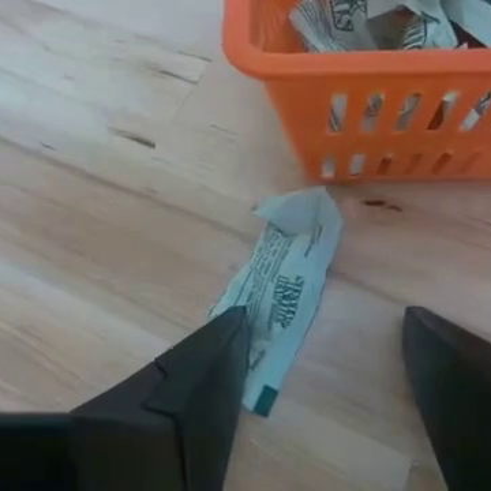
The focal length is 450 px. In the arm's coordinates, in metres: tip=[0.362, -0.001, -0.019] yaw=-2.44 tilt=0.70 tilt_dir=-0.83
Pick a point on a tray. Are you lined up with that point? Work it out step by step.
Tray: at (461, 101)
Spot straight below the gripper: (326, 326)
Offset right in the image ~ 0.025 m
Offset up in the image ~ 0.035 m
Image right, in the arm's axes = (cos(yaw), sin(yaw)) = (cos(-2.44), sin(-2.44)) = (-0.764, -0.645)
Image up, in the arm's axes = (-sin(yaw), cos(yaw)) = (0.645, -0.764)
Move = offset right * image right + offset up * image up = 0.025 * (-0.764, -0.645) + 0.035 * (0.645, -0.764) = (0.003, -0.043) m
New position = tip + move = (0.362, -0.001) + (0.003, -0.043) = (0.365, -0.044) m
Length of the move = sqrt(0.003**2 + (-0.043)**2) = 0.043 m
Lined up (within 0.02 m)? 0.043 >= 0.02, so no
